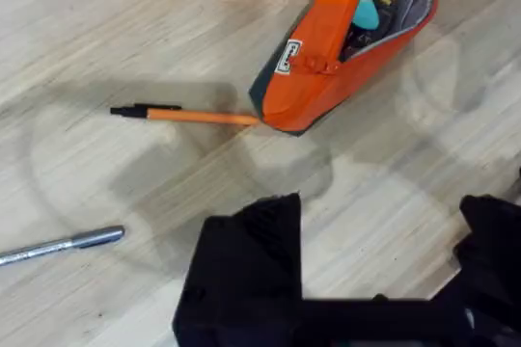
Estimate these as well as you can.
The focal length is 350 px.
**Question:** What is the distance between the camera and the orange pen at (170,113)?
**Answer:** The orange pen at (170,113) sits about 35.4 cm away.

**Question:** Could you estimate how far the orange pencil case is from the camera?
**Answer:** Close to 32.3 cm.

